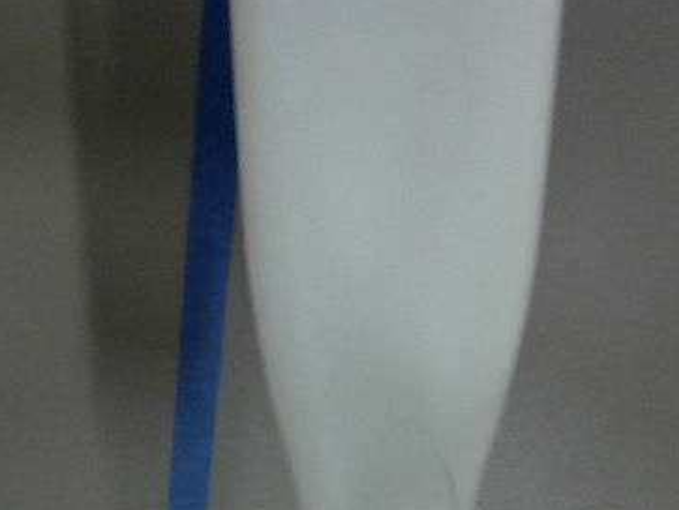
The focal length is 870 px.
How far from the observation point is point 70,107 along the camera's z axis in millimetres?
174

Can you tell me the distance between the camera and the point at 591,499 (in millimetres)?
223

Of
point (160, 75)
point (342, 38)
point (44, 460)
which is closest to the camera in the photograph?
point (342, 38)

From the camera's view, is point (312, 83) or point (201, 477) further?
point (201, 477)

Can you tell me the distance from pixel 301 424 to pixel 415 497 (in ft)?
0.056

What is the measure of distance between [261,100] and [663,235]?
0.405ft

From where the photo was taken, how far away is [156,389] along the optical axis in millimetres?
198

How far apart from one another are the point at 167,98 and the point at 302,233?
0.260 ft

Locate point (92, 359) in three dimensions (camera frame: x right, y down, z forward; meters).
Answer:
(-0.056, 0.024, 0.193)

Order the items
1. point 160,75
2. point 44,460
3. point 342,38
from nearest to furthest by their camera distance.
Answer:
1. point 342,38
2. point 160,75
3. point 44,460

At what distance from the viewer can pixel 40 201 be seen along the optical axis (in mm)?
180

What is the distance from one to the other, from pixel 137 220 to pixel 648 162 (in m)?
0.110

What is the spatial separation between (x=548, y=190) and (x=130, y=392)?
0.343 ft

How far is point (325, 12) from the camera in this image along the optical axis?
104 mm

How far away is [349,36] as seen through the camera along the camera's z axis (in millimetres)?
104

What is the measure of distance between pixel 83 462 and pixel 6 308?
0.043 m

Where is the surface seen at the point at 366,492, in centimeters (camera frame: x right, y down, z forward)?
(0.3, 3.0, 10.8)

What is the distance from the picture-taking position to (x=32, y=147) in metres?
0.175

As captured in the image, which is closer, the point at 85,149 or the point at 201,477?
the point at 85,149

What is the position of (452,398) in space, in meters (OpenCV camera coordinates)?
(0.014, 0.018, 0.110)

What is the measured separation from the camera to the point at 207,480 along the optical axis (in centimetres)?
20.9

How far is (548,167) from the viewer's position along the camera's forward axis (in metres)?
0.191

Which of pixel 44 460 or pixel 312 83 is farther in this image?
pixel 44 460
